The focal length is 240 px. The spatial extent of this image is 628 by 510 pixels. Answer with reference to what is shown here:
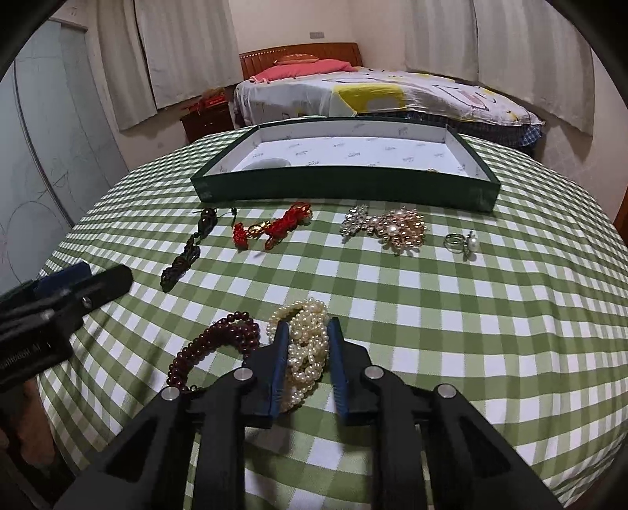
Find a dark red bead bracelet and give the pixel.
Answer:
[220,341]

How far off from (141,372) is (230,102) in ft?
8.508

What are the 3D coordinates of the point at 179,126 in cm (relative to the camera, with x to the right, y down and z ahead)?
(-130.1, -146.3, 189.7)

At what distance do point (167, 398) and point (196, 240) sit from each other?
0.183 metres

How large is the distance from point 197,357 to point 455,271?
181 millimetres

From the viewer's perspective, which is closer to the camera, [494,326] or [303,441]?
[303,441]

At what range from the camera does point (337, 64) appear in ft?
5.247

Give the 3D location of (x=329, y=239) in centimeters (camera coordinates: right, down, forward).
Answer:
(1.9, -2.3, 18.7)

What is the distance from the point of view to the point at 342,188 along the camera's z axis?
0.213 meters

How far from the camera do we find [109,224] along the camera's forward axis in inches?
11.89

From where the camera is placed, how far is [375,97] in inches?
19.82

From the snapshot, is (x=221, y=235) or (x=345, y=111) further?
(x=345, y=111)

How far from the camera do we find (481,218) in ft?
0.594

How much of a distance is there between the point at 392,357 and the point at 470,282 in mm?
81

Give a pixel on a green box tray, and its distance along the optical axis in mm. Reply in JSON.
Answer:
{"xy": [345, 188], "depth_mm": 213}

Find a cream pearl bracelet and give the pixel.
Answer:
[306,353]

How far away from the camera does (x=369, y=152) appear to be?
29.6cm

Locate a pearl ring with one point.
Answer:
(463, 243)

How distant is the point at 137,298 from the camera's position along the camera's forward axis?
176 mm

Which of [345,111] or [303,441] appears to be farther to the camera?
[345,111]

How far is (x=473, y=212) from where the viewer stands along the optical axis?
0.615ft
